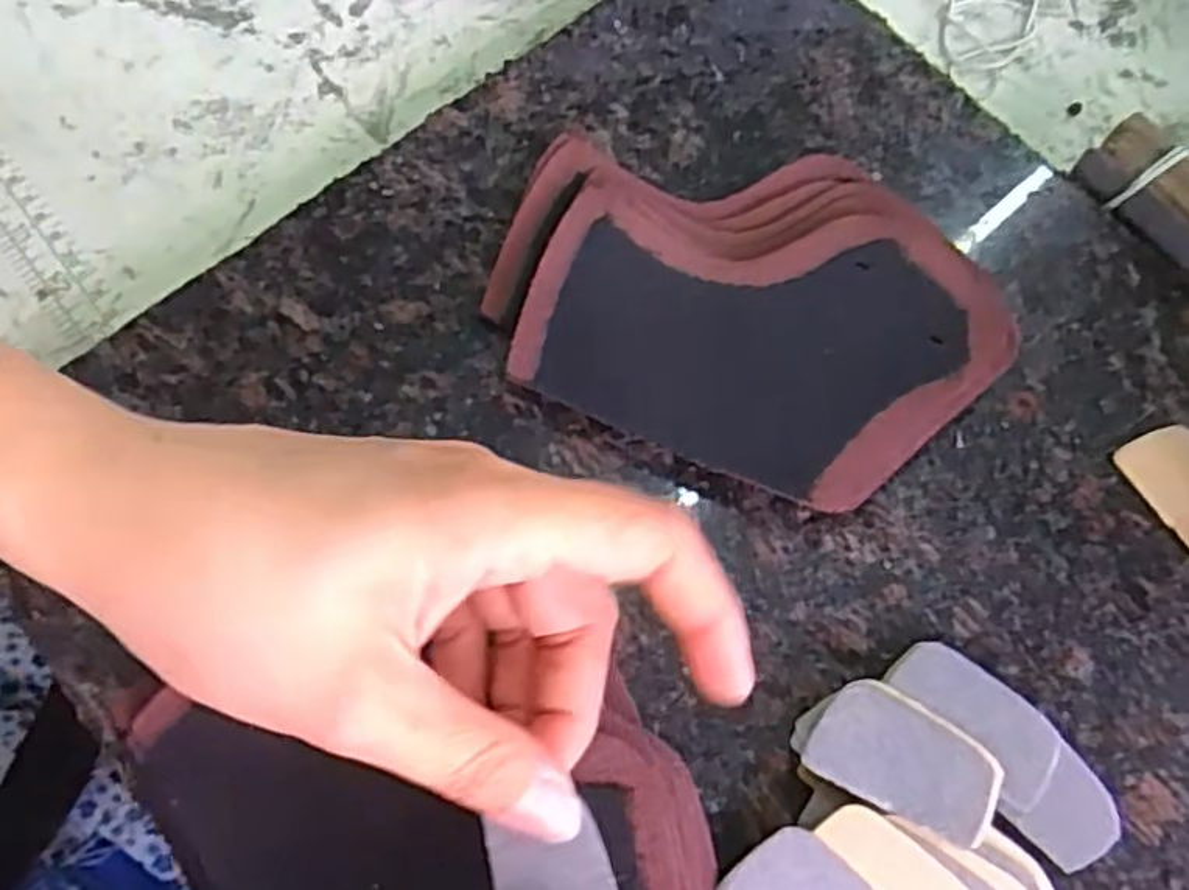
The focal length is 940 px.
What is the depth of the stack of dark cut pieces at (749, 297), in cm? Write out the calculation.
Edges: (535, 170), (1008, 370)
True size ≈ 16.7 cm
Size in pixels = sqrt((1008 - 535)^2 + (370 - 170)^2) = 514 px
Distance = focal length * true size / size in pixels = 940 * 16.7 / 514 = 30.5 cm
